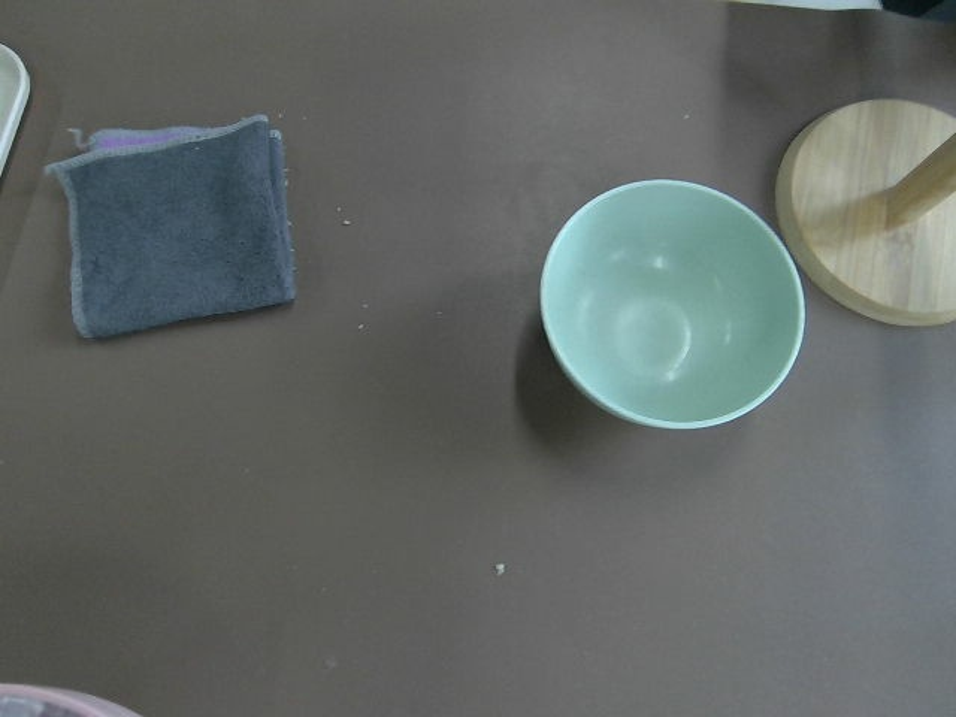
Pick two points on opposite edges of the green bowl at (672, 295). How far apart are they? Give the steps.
Actual size: about 13.3 cm
Opposite edges: (541, 304), (802, 304)
Size in the image = 802 - 541 = 261 px
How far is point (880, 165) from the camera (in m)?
0.425
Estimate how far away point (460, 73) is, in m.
0.451
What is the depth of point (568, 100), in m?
0.447
